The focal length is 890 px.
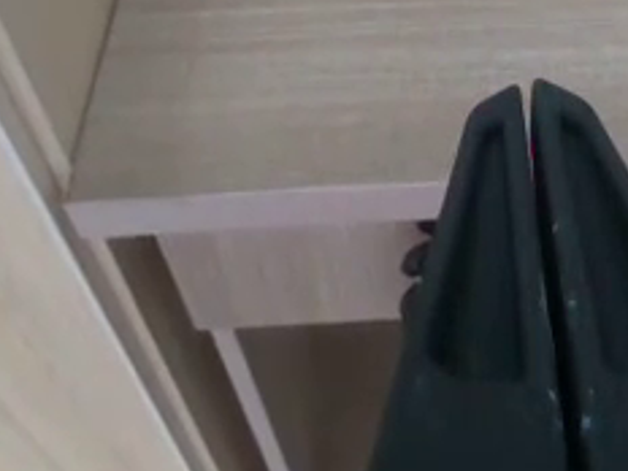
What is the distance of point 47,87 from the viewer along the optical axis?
0.43m

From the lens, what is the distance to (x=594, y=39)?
0.47m

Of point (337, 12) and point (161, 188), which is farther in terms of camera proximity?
point (337, 12)

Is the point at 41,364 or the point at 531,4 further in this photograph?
the point at 41,364

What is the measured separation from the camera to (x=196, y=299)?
21.13 inches

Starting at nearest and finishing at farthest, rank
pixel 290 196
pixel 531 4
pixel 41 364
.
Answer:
pixel 290 196
pixel 531 4
pixel 41 364

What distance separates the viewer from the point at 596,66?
18.20 inches

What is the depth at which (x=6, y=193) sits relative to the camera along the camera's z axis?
1.439ft

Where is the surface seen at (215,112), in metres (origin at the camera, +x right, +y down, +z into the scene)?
(-0.050, -0.065, 0.471)

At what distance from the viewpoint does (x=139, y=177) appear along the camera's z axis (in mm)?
450

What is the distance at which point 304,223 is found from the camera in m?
0.45

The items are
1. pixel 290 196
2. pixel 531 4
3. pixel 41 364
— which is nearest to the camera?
pixel 290 196

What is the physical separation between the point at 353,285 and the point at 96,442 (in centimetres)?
24.5

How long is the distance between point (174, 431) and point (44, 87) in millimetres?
312

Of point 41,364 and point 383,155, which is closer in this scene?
point 383,155

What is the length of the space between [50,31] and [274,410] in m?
0.39

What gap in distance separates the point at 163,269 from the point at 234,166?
14.7cm

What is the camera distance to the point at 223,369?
2.343 ft

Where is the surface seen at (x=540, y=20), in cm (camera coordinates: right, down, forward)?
(13.0, -12.3, 48.8)

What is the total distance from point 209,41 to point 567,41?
0.20 meters

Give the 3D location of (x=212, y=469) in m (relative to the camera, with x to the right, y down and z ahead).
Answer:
(-0.077, 0.184, 0.735)

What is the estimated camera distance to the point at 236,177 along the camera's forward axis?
1.458 ft

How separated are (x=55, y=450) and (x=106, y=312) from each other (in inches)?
7.30
